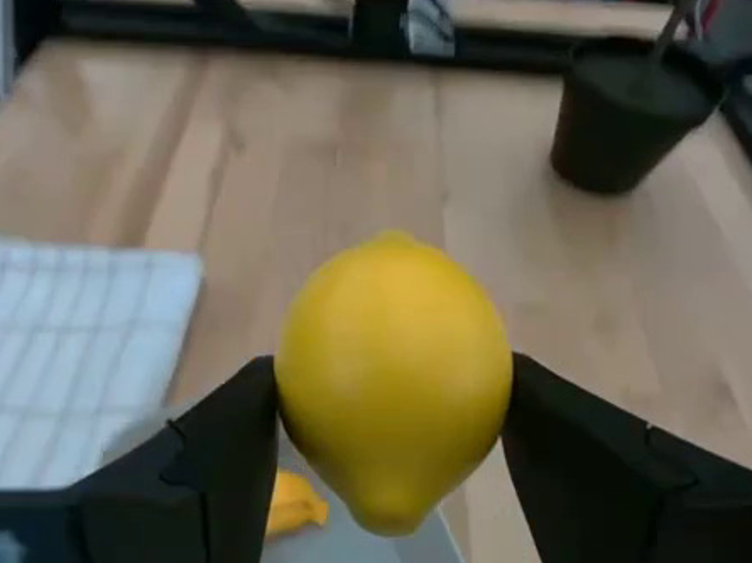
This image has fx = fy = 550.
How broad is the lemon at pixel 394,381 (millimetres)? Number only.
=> 41
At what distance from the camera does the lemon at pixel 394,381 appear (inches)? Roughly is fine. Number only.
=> 3
